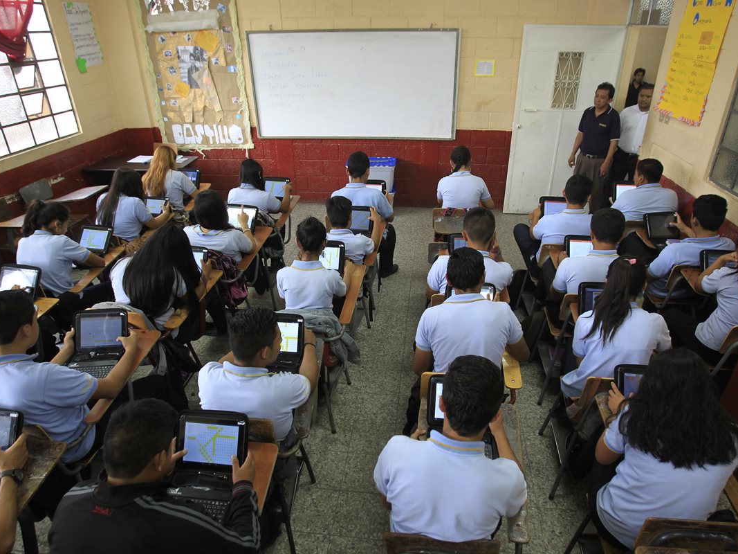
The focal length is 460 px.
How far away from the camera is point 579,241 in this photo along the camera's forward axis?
3.09 meters

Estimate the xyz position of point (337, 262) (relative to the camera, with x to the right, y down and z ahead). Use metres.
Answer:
(-0.21, -0.10, 3.08)

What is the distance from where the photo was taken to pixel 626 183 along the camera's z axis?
4.35 metres

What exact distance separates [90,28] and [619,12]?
6.07 m

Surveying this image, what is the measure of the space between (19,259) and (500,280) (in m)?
3.14

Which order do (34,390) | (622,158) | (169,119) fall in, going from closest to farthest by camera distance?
(34,390)
(622,158)
(169,119)

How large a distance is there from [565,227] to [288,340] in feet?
7.51

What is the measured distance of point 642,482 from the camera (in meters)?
1.59

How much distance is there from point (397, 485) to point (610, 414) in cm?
108

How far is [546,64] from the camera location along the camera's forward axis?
5.25 m

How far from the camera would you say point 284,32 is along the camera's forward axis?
555 cm

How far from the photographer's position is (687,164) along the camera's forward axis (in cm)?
394

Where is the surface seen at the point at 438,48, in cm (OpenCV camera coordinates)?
(82, -267, 538)

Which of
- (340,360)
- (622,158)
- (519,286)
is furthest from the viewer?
(622,158)

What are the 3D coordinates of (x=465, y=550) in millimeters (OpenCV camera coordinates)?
(296, 834, 1399)

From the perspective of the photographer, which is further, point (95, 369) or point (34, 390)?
point (95, 369)

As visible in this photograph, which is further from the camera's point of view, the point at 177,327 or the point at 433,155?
the point at 433,155

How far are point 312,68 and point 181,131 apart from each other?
201 cm

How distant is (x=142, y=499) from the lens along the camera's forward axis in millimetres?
1291

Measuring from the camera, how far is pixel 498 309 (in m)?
2.12

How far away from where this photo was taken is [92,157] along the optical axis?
18.7ft

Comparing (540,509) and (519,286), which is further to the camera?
(519,286)

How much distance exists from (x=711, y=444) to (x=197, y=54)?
6.34 meters
